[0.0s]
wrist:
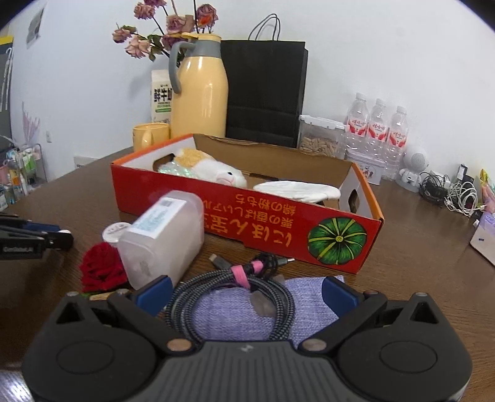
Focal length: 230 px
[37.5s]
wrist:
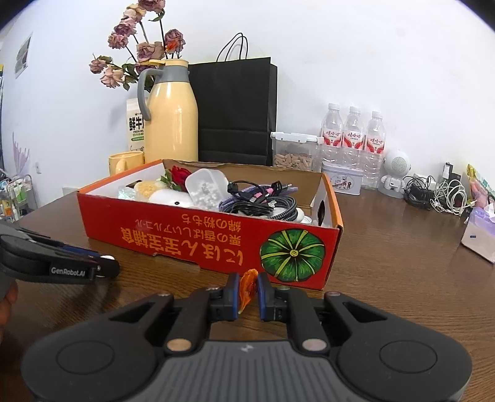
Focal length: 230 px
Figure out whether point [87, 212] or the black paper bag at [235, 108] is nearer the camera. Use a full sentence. Of the black paper bag at [235, 108] and point [87, 212], the shallower in depth is point [87, 212].
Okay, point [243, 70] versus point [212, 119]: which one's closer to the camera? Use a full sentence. Comparing point [243, 70] with point [212, 119], the nearer to the camera is point [243, 70].
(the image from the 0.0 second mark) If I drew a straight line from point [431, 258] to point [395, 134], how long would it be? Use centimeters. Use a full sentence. Going straight from point [431, 258] to point [395, 134] covers 40.7cm.
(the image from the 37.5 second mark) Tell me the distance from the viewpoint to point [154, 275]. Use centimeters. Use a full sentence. The z-distance from the camera to point [154, 275] is 22.9cm.
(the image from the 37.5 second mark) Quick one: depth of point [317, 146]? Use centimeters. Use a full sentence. Measured from the camera, point [317, 146] is 52.9cm away.
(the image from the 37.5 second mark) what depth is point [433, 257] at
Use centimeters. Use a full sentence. Point [433, 257] is at a depth of 27.5cm.
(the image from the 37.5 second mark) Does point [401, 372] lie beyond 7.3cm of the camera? No.
